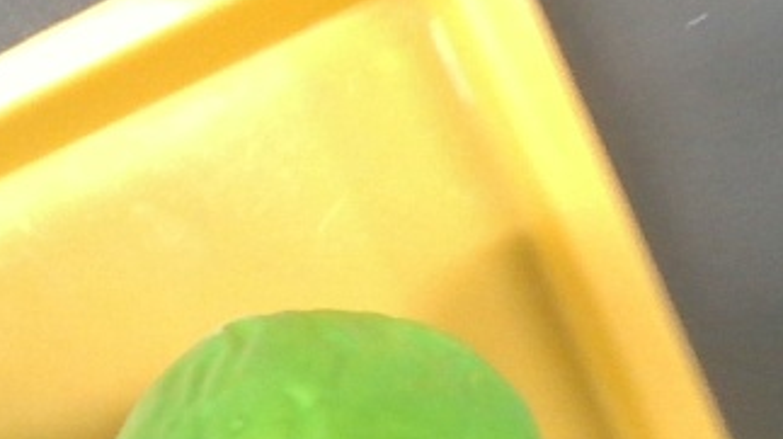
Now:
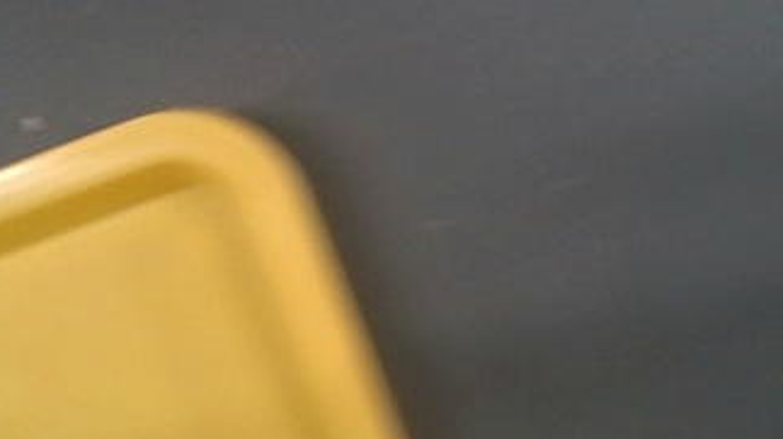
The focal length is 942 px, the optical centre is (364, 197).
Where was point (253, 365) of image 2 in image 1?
[477, 200]
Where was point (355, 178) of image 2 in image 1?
out of view
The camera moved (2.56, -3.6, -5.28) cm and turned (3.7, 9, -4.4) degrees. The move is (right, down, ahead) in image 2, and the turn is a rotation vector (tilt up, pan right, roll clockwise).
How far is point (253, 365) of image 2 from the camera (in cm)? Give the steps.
In image 1: (477, 200)
Lens distortion: small
Without the rotation = (477, 200) rotated by (-3.7, -9, 4.4) degrees = (326, 264)
Shift in y = 264 − 365 = -101 px
Pixels from centre = 264 − 197 = 67 px
Depth = (focal length × move down − pixels from centre × move ahead) ÷ shift = (942 × (-3.6) − 67 × (-5.28)) ÷ (-101) = (-3391.2 − (-353.76)) ÷ (-101) = -3037.44 ÷ (-101) = 30.1 cm
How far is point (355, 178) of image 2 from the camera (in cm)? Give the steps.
In image 1: out of view, so can't triangulate
Estimated depth ≈ 30.5 cm
